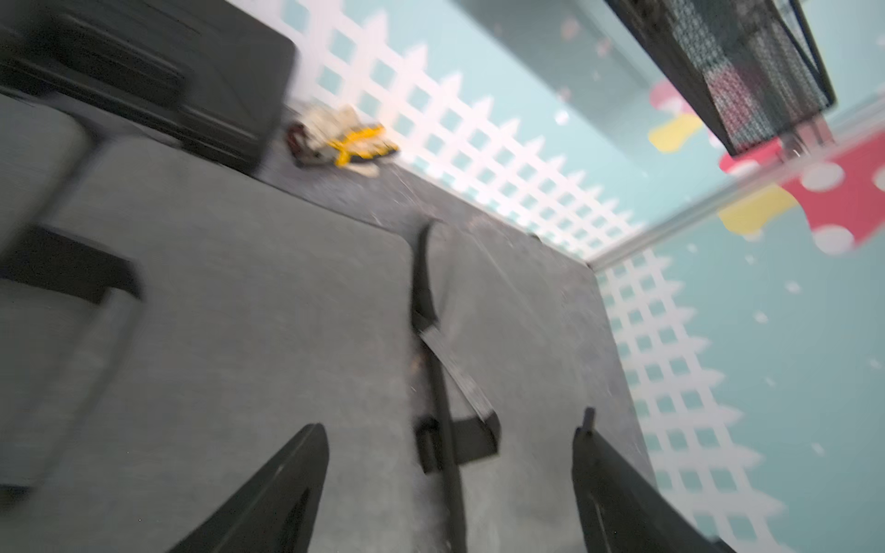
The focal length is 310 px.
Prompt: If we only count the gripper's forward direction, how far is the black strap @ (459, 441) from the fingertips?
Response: 0.151 m

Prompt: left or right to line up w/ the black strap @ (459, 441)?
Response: Right

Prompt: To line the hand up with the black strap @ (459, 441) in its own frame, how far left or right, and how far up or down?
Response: Right: 0.016 m and down: 0.208 m

